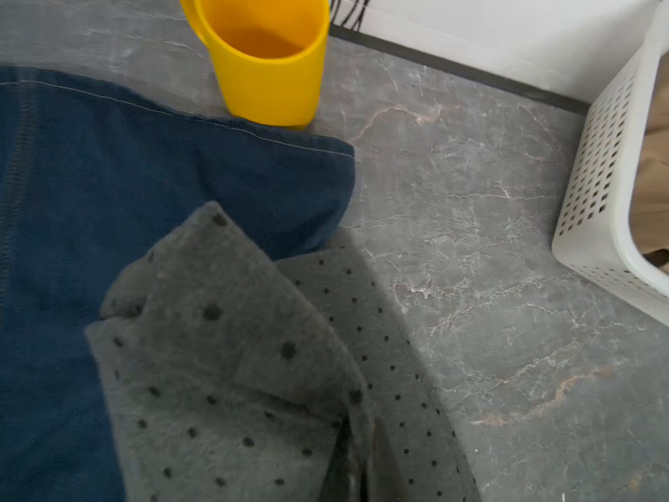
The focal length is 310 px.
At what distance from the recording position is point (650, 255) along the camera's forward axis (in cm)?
22.1

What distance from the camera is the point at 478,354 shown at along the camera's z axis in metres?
0.281

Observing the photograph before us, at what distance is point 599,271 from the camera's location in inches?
10.34

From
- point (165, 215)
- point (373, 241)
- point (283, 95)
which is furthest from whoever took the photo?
point (373, 241)

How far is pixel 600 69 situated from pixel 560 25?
3.27 inches

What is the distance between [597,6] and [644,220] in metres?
0.191

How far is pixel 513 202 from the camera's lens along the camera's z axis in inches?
12.32

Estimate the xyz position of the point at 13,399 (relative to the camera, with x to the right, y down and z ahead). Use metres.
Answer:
(-0.206, 0.089, 0.221)

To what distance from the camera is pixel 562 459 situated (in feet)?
0.908

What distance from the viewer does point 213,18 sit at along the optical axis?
0.688ft

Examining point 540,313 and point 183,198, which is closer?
point 183,198

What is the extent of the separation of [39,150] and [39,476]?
206 mm

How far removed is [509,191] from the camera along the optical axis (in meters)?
0.314

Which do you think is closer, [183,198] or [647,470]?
[183,198]

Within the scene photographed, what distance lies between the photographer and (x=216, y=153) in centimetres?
26.1

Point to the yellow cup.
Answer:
(264, 50)

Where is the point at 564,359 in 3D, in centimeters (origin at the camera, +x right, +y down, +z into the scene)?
(22.9, 10.1, 29.3)
